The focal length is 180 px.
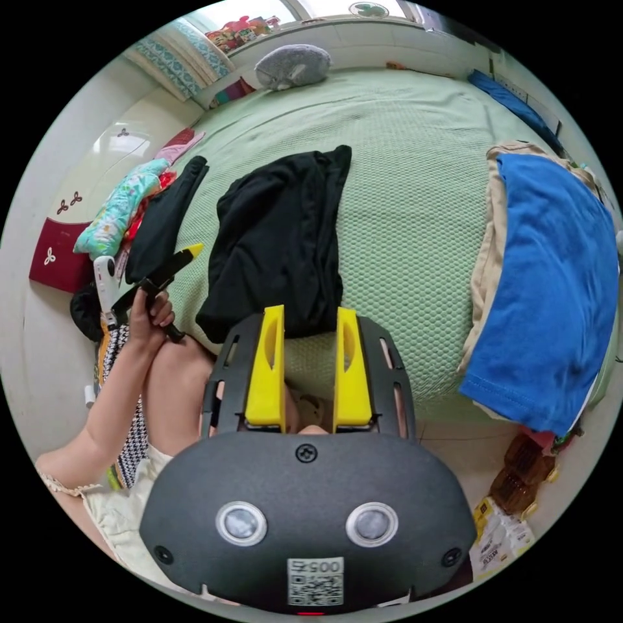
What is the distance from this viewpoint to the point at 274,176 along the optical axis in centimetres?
23.9

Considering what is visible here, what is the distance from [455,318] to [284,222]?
0.248 meters

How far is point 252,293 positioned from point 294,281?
6.4cm

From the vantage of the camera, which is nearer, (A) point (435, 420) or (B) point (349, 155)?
(A) point (435, 420)

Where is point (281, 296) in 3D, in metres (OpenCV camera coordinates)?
(-0.039, -0.023, 0.219)

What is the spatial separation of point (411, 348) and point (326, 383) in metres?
0.105

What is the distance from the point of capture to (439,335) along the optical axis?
158mm

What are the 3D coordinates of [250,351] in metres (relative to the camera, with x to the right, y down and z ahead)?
(-0.030, 0.017, 0.083)

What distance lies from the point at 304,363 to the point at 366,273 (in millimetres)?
127

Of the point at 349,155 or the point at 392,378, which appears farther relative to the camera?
the point at 349,155

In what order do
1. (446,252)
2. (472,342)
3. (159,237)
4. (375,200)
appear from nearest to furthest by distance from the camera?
(472,342), (446,252), (375,200), (159,237)

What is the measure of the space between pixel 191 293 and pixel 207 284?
56mm

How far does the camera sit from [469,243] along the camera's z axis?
0.155 metres

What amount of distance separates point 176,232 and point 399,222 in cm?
47.0

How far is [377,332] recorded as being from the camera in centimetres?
9.5

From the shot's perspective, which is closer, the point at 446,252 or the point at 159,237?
the point at 446,252

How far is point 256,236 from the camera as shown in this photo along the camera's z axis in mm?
250

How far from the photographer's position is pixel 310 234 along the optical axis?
221mm

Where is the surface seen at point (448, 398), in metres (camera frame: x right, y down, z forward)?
(0.153, 0.095, 0.159)

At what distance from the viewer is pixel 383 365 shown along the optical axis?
0.078 m

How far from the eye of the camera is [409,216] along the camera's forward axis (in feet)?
0.601

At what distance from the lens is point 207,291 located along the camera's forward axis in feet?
0.908

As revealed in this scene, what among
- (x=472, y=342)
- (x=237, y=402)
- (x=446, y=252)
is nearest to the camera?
(x=237, y=402)
